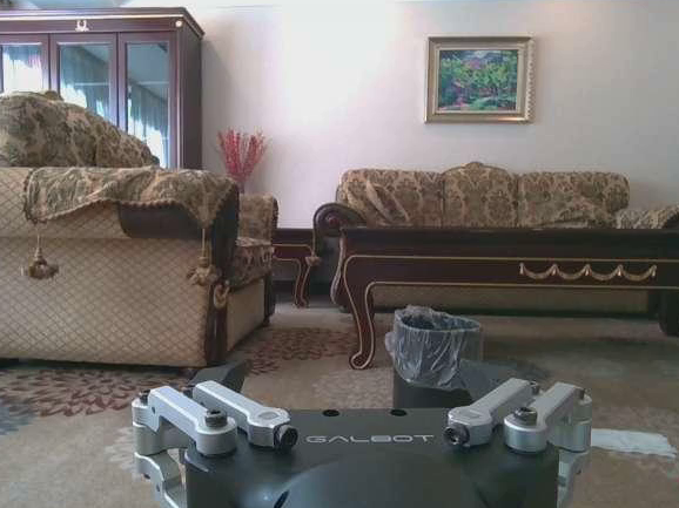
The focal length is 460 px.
Query: Say the depth of the surface at (262, 175). (in m) No need to be exact.
Result: 3.7
Query: Figure out the depth difference between the surface at (535, 166) and the closer surface at (62, 475)
(in m) No need to be exact.
Result: 2.7
Query: Guess how far the surface at (627, 116) is from the lens. (in m) No need to be exact.
Result: 3.6
Query: I want the one farther from the camera, the surface at (614, 61) or the surface at (300, 250).
Result: surface at (614, 61)
